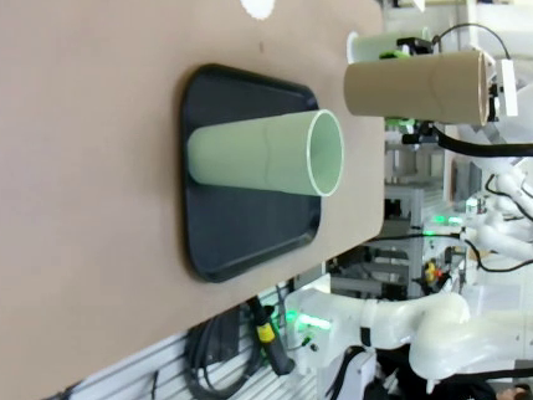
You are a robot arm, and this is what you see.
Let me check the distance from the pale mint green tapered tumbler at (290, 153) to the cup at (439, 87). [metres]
About 0.185 metres
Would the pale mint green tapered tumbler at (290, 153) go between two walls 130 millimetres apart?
Yes
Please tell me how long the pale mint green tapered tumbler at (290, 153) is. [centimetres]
About 17.1 centimetres
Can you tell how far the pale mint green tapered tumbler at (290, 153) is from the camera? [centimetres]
About 41.5 centimetres
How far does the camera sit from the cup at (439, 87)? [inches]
About 18.0 inches
